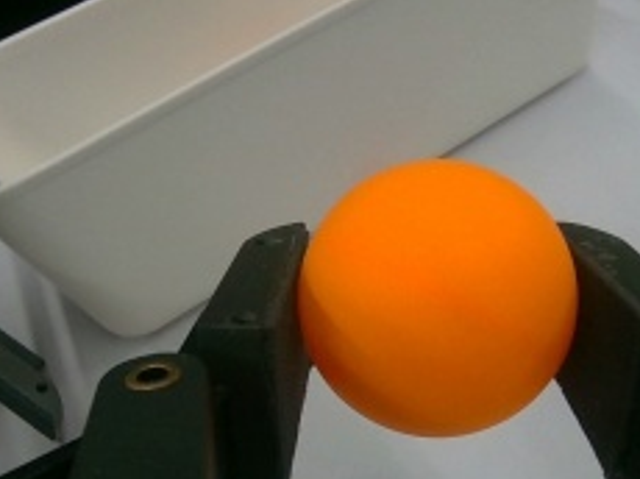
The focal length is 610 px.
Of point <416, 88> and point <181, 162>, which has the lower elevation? point <416, 88>
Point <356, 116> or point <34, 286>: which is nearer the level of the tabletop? point <34, 286>
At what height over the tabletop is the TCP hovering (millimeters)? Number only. 101
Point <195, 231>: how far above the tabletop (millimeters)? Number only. 43
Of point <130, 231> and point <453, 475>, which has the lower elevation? point <453, 475>
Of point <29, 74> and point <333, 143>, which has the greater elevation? point <29, 74>
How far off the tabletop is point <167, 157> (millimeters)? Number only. 78
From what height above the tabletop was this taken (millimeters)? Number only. 194
